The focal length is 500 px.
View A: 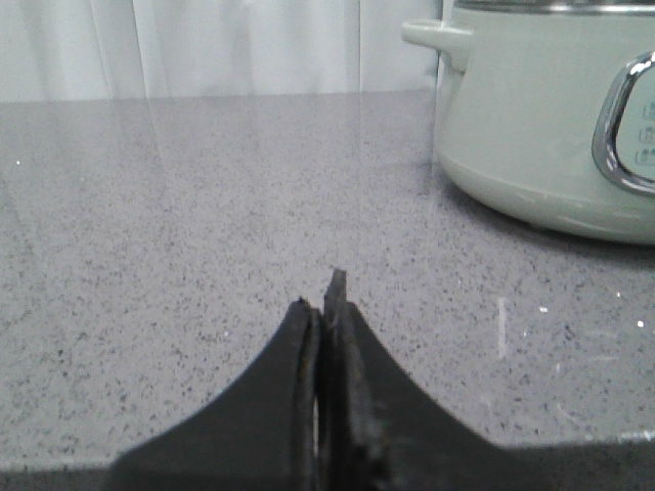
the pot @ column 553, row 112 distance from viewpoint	27.7 cm.
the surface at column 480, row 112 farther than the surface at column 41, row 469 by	13.7 cm.
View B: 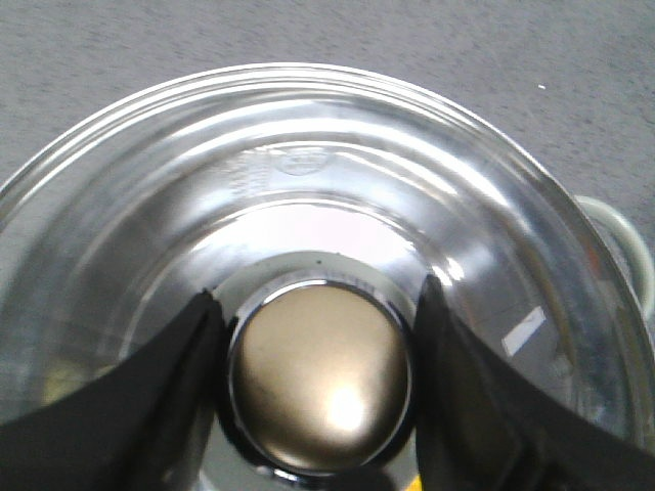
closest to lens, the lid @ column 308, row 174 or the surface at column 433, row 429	The surface at column 433, row 429.
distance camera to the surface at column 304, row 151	17.9 cm.
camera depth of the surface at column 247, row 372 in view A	8.4 cm.
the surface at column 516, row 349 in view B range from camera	18.8 cm.
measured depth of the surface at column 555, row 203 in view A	29.1 cm.
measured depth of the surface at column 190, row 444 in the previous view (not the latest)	6.1 cm.
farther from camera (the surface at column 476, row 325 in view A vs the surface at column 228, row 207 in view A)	The surface at column 228, row 207 in view A.
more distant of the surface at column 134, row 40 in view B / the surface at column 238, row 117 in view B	The surface at column 134, row 40 in view B.
